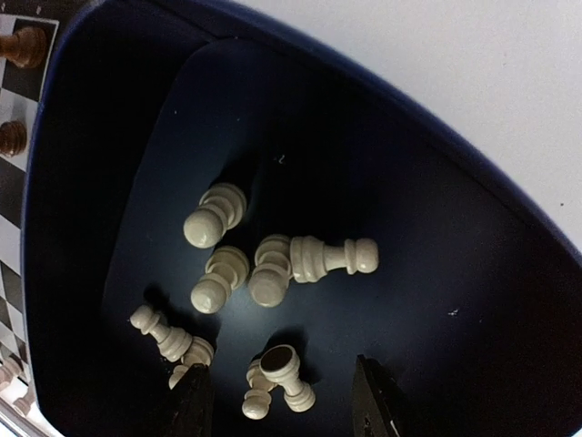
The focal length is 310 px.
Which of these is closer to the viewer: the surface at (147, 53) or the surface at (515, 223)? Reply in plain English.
The surface at (147, 53), I think.
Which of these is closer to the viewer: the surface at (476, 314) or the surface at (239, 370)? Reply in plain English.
The surface at (476, 314), I think.
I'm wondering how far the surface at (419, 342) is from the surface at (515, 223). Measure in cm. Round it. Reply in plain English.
Just about 6 centimetres.
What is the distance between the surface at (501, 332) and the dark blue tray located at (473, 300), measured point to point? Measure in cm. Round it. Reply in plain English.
The distance is about 3 centimetres.
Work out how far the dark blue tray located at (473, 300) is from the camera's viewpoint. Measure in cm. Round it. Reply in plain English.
Looks like 11 centimetres.
